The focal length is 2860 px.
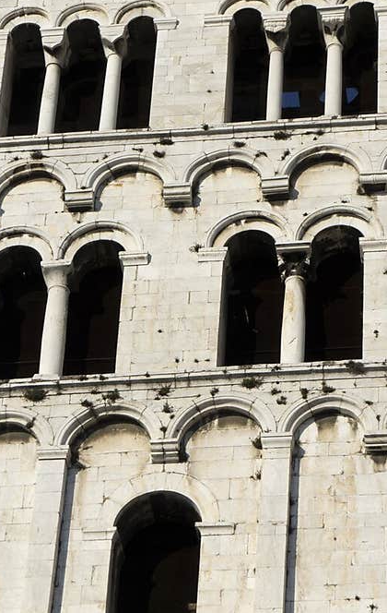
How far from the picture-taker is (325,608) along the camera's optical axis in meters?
33.0

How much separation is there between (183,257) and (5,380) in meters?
2.86

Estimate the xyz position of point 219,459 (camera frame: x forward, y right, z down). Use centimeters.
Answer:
(3466, 32, 185)

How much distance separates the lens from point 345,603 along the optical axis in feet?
108

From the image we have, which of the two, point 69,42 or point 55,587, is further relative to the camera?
point 69,42

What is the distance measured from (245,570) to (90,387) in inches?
136

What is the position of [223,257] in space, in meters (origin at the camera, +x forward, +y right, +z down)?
(36.84, 0.39, -0.64)

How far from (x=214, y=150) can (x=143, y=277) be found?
2.38 m

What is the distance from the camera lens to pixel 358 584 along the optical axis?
3308 cm

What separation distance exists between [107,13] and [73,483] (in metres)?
8.72

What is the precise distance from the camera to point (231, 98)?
39.5m

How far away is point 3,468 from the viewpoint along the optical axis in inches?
1381

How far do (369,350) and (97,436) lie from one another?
11.6 feet

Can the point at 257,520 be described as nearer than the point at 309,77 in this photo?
Yes

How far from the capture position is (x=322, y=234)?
37031mm

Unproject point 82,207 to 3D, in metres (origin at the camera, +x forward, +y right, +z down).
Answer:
(37.84, -1.47, -1.31)

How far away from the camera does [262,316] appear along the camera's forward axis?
121 feet

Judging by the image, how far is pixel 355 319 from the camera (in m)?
36.6

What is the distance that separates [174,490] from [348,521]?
217cm

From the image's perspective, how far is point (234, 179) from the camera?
37.9 m
